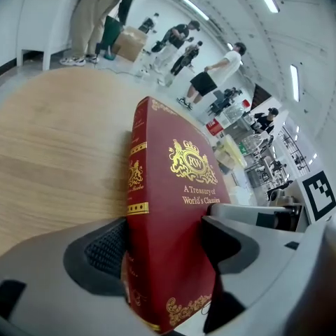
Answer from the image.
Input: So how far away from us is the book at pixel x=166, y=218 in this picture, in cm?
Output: The camera is 7.6 cm from the book at pixel x=166, y=218.
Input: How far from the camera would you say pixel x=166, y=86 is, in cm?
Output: Close to 199.7 cm.
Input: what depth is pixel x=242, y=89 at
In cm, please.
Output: 382.3 cm.
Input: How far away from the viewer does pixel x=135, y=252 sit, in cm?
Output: The depth is 6.3 cm.
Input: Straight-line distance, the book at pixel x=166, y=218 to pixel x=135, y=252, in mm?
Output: It comes to 34 mm.
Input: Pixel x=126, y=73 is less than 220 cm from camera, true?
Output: Yes.
